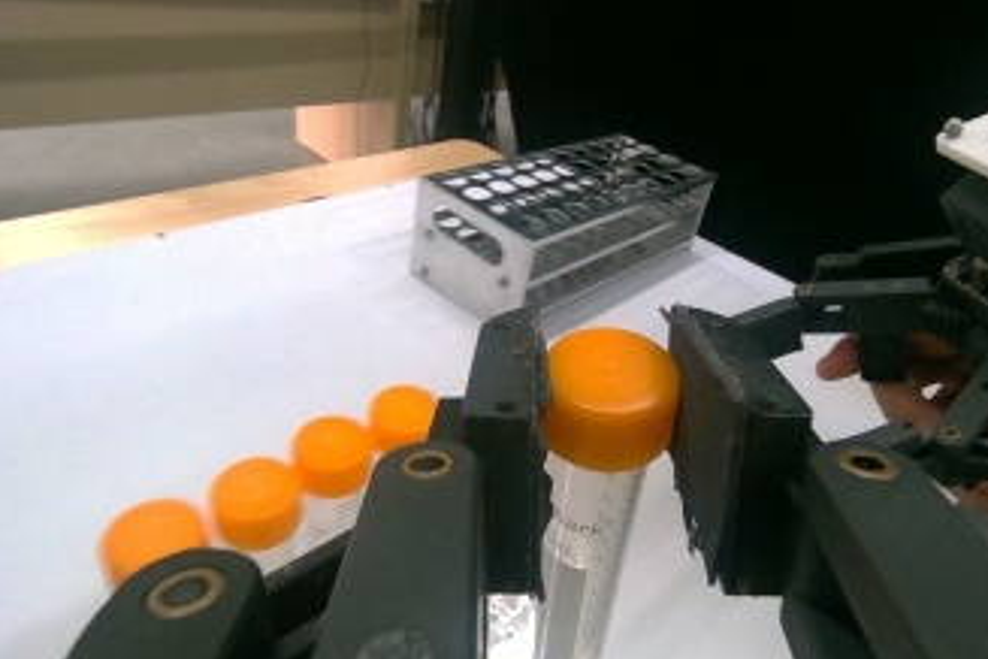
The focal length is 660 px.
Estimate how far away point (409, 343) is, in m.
0.413
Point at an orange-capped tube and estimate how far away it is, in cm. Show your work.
Pixel: (255, 494)
Edge pixels: (213, 513), (300, 513)
Size in the image = 300 - 213 = 87 px
Real size ~ 1.9 cm
Depth = focal length * real size / size in the image = 660 * 1.9 / 87 = 14.4 cm
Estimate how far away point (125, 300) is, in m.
0.394
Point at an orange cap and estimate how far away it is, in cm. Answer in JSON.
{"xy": [614, 376], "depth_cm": 9.8}
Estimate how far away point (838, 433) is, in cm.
41.4
